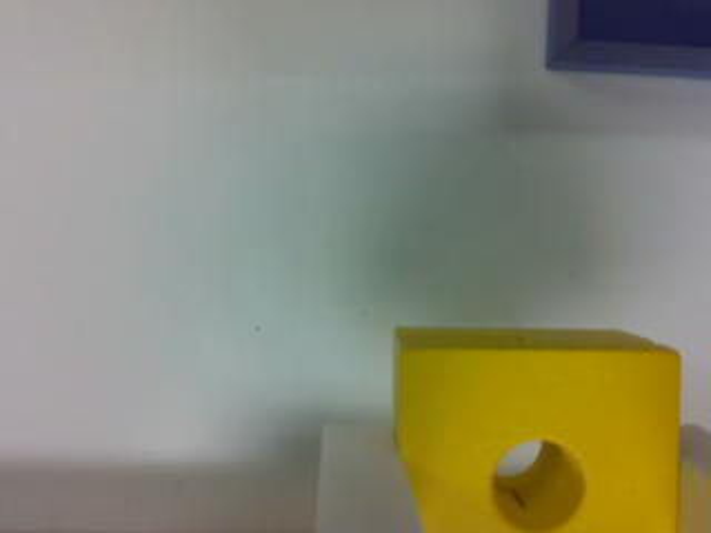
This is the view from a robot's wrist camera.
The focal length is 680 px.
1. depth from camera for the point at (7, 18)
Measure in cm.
18.8
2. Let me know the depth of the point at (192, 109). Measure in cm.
19.1
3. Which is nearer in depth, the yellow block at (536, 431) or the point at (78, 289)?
yellow block at (536, 431)
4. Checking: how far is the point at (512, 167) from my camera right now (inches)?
7.7
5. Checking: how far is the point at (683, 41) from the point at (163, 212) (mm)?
142
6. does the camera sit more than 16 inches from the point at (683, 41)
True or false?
false
